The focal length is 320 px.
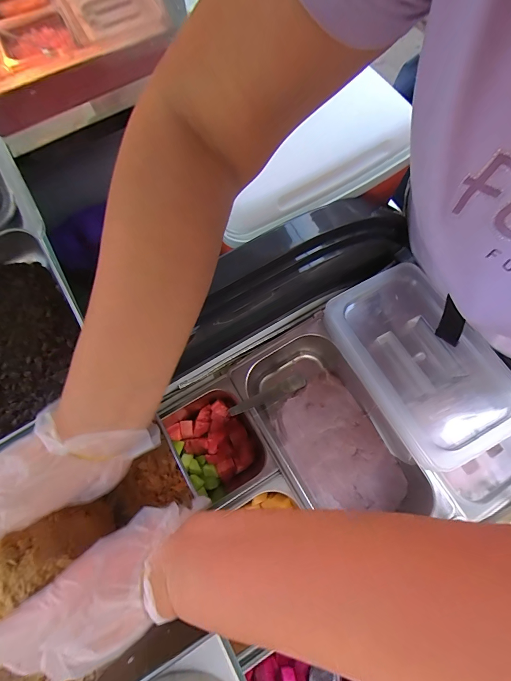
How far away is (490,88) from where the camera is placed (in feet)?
0.545

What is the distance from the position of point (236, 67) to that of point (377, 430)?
49.3 cm

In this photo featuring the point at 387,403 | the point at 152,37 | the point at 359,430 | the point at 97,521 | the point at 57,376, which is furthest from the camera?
the point at 152,37

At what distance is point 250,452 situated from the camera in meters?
0.530

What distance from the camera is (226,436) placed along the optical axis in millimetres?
531

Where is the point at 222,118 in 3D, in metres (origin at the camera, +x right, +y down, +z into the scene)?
(-0.022, -0.147, 0.214)

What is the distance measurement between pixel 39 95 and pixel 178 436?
0.685 meters

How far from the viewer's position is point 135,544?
0.195 m

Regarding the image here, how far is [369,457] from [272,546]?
1.236 ft

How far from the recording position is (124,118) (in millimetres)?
461

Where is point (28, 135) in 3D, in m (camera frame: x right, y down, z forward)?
(-0.294, -0.266, 0.421)

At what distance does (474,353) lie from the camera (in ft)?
1.497

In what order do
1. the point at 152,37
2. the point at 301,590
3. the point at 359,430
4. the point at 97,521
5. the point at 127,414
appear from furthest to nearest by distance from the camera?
the point at 152,37
the point at 359,430
the point at 97,521
the point at 127,414
the point at 301,590

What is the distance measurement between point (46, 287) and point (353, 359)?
15.44 inches

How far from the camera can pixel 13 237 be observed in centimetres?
31.6

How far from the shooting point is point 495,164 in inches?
7.82

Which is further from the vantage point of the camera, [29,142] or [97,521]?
[29,142]

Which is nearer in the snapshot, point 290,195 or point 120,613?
point 120,613

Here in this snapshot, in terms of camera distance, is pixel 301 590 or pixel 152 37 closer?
pixel 301 590

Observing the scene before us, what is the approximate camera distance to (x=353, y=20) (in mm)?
175

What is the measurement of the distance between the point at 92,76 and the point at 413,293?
75.4 centimetres

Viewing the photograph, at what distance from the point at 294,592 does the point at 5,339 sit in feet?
1.092

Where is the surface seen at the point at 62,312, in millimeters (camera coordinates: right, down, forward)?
(-200, -29, 337)
